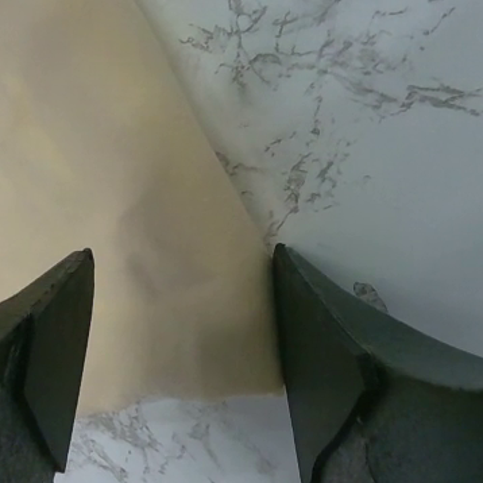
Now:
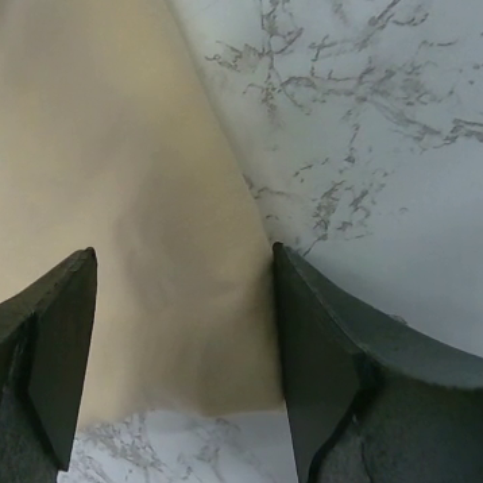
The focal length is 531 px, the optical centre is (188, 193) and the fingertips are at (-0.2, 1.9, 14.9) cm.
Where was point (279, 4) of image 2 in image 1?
out of view
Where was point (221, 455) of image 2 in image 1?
[212, 432]
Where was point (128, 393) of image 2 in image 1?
[129, 383]
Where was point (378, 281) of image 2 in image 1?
[347, 250]
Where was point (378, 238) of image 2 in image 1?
[345, 208]
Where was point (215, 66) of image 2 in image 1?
[189, 49]
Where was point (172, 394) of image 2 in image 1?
[172, 383]
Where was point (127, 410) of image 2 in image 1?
[127, 399]
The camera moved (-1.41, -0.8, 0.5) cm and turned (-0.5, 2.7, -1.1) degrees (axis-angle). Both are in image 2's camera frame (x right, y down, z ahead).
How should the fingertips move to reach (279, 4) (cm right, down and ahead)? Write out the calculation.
Same point in image 1: out of view, so can't triangulate
Depth: about 13.5 cm
Right of the camera = (x - centre x) * depth / focal length = (279 - 188) * 13.5 / 531 = 2.3 cm
Down from the camera = (y - centre y) * depth / focal length = (4 - 193) * 13.5 / 531 = -4.8 cm
From the fingertips = (right, down, depth) - fingertips = (2.3, -4.8, 13.5) - (-0.2, 1.9, 14.9) = (2.5, -6.7, -1.4) cm
Between the fingers? no
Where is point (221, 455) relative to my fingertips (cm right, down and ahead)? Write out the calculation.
Same point in image 1: (212, 432)
Lens distortion: small
Without the rotation = (212, 432) rotated by (0.5, -2.7, 1.1) degrees = (182, 426)
Parallax in x = 182 - 221 = -39 px
Pixels from centre = 182 - 188 = -6 px
Depth = (focal length * move right - pixels from centre * move ahead) / parallax = (531 * (-1.41) - (-6) * 0.5) / (-39) = (-748.71 - (-3)) / (-39) = -745.71 / (-39) = 19.1 cm
Right of the camera = (x - centre x) * depth / focal length = (221 - 188) * 19.1 / 531 = 1.2 cm
Down from the camera = (y - centre y) * depth / focal length = (455 - 193) * 19.1 / 531 = 9.4 cm
From the fingertips = (right, down, depth) - fingertips = (1.2, 9.4, 19.1) - (-0.2, 1.9, 14.9) = (1.4, 7.5, 4.2) cm
Between the fingers? no
